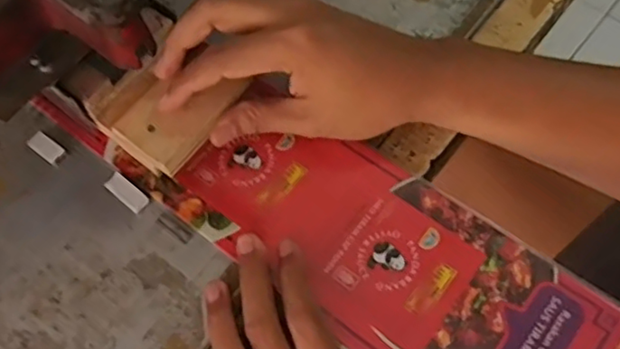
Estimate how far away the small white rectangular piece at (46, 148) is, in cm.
40.3
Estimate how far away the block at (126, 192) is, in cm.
38.9
